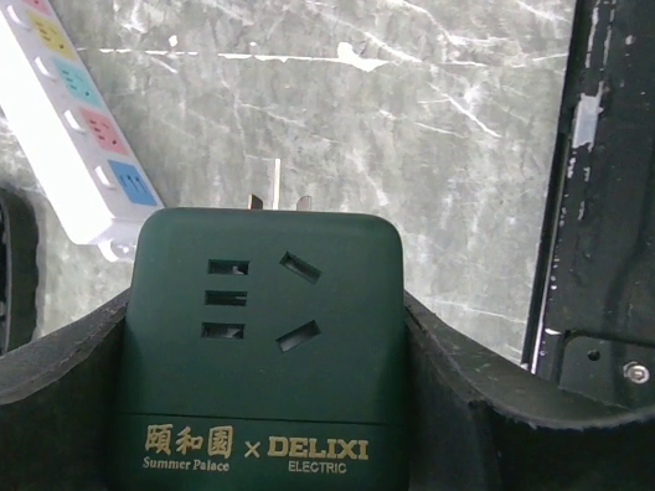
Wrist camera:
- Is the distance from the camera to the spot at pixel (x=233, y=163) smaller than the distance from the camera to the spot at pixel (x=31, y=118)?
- Nope
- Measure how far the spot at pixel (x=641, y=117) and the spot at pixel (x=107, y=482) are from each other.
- ~31.1 centimetres
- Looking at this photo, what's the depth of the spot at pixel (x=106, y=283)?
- ~38.7 centimetres
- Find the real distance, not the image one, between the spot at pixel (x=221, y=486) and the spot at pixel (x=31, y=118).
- ~29.2 centimetres
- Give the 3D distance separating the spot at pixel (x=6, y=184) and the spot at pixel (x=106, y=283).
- ~12.1 centimetres
